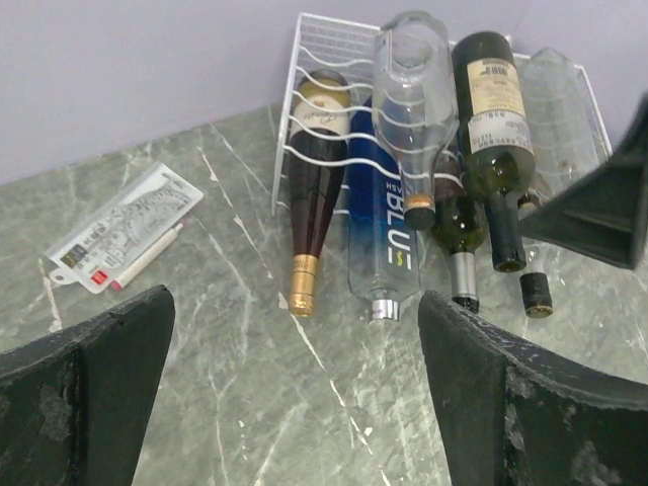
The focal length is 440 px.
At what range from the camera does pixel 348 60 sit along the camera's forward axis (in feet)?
1.819

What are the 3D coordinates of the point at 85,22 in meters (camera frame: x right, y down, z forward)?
(-0.238, -0.220, 0.427)

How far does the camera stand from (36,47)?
421mm

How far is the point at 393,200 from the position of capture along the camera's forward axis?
50.0 cm

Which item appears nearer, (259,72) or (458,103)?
(458,103)

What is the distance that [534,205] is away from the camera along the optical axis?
19.20 inches

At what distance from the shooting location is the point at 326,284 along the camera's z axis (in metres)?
0.517

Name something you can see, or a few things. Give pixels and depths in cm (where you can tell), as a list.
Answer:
- blue-lettered clear bottle (383, 223)
- white packet (126, 228): 50.6 cm

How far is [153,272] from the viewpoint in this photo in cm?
48.8

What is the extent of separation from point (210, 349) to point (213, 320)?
0.107 ft

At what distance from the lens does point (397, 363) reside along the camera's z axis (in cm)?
48.3

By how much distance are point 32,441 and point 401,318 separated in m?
0.463

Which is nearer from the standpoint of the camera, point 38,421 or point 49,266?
point 38,421

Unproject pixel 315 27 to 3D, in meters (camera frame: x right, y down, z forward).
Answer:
(-0.011, -0.259, 0.525)

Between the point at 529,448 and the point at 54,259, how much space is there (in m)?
0.521

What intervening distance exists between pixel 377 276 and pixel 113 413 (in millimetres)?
356

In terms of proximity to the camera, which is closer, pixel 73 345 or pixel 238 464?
pixel 73 345

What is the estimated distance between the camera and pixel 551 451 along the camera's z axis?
6.7 cm
